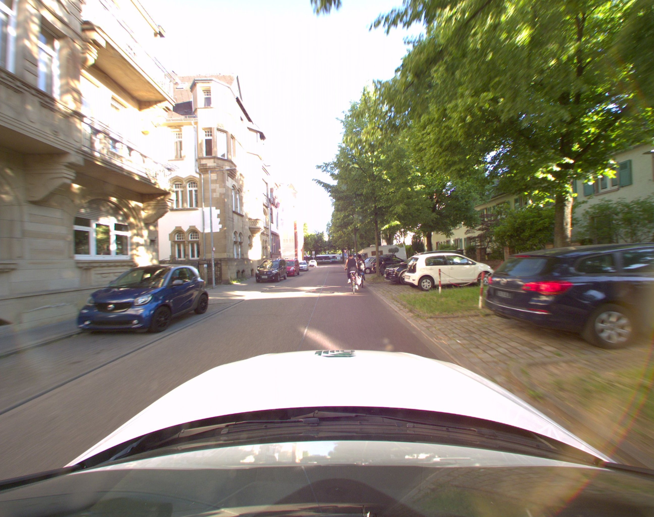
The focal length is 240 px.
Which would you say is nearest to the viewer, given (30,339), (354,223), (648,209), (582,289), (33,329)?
(582,289)

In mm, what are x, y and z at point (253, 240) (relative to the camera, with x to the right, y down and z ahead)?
(-7409, -1513, 23240)

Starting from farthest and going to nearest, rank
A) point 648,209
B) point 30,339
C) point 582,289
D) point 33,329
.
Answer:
point 648,209 → point 33,329 → point 30,339 → point 582,289

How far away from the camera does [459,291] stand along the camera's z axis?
26.8ft

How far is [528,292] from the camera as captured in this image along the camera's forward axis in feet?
13.0

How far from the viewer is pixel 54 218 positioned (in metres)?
6.53

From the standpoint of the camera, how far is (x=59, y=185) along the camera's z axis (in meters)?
6.06

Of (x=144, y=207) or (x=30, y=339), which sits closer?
(x=30, y=339)

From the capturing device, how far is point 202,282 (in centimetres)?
748

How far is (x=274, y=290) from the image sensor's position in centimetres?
1294

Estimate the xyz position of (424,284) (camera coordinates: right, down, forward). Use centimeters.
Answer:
(376, 109, 995)

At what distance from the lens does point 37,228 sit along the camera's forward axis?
6176 mm

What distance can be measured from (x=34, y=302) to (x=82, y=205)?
2.98m

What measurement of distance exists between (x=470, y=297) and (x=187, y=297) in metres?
8.12

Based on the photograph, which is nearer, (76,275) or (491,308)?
(491,308)

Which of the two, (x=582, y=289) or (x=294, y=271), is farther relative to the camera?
(x=294, y=271)

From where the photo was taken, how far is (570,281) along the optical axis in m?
3.70

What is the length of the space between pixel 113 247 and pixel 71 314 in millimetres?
2650

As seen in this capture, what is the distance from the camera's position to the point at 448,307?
6.39 meters

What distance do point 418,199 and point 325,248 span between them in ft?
211

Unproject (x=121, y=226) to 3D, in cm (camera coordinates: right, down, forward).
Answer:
(-865, -123, 1007)

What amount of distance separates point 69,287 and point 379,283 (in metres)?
12.5

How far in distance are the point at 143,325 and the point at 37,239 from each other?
3878 mm
